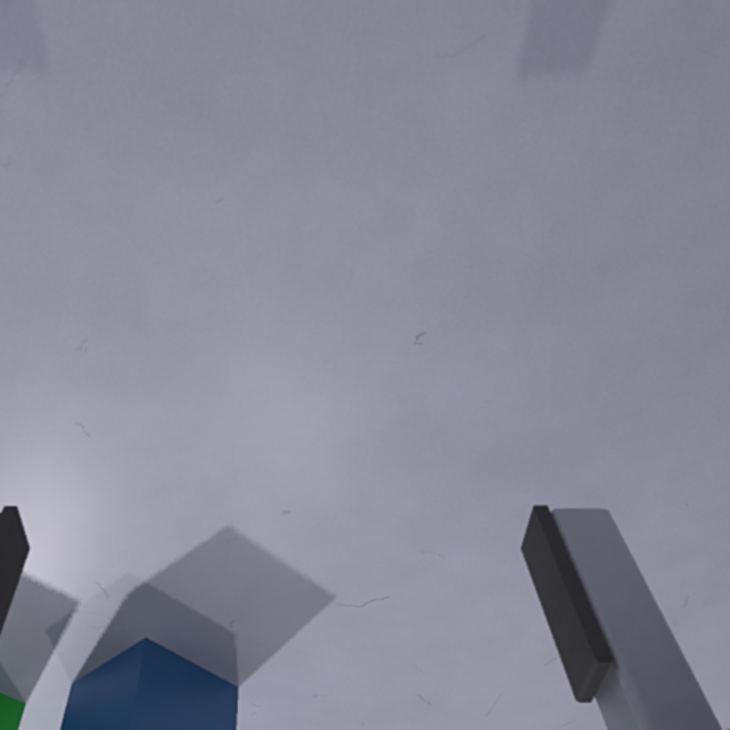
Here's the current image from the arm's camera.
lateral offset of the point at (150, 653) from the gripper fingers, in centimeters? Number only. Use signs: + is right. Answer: -4.1
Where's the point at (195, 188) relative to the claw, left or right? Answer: left
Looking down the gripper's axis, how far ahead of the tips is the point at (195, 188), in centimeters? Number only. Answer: 6.2
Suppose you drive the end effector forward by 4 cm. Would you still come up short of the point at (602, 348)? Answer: yep
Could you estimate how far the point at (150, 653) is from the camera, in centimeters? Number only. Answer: 24.3
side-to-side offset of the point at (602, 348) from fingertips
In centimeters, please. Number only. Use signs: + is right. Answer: 7.8
